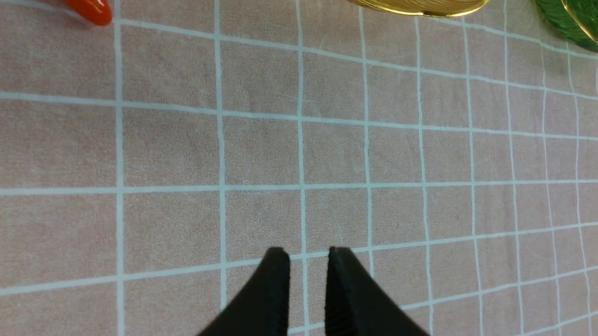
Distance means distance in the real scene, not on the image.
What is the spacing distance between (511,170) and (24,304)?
1.069 feet

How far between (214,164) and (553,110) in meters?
0.312

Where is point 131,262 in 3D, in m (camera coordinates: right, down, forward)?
(-0.078, 0.041, 0.195)

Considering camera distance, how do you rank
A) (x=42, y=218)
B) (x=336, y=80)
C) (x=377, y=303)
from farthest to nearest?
(x=336, y=80)
(x=42, y=218)
(x=377, y=303)

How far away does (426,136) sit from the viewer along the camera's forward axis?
0.956 feet

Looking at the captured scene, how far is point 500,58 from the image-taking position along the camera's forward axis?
1.122ft

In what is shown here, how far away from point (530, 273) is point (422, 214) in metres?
0.122

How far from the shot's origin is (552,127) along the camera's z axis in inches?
14.49

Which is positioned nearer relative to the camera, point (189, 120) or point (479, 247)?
point (189, 120)

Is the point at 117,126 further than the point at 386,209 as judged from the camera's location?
No

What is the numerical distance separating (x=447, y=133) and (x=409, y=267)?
0.100 meters

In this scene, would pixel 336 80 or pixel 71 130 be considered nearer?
pixel 71 130

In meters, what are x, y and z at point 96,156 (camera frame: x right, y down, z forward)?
(-0.092, -0.008, 0.190)

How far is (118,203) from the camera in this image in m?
0.194

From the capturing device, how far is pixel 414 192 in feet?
0.927

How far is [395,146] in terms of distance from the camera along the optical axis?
277mm

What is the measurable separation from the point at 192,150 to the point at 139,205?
0.118 feet

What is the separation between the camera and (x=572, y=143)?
38.0cm

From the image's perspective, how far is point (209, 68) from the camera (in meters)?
0.219

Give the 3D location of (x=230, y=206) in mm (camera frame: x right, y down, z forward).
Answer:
(-37, 18, 220)

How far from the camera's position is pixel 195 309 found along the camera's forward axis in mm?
208

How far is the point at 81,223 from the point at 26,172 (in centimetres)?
3.0

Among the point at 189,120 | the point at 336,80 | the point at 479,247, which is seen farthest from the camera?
the point at 479,247
